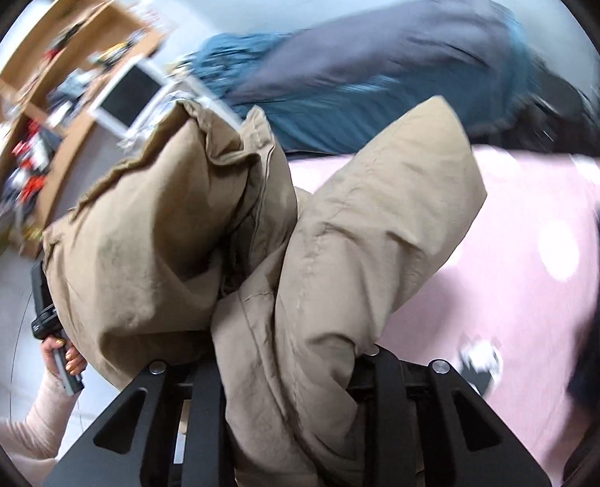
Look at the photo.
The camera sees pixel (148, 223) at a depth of seven centimetres.
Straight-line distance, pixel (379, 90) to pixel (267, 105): seventy-five centimetres.
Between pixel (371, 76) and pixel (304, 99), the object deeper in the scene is pixel (304, 99).
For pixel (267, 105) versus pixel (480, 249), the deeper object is pixel (267, 105).
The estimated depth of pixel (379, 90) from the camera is seventy centimetres.
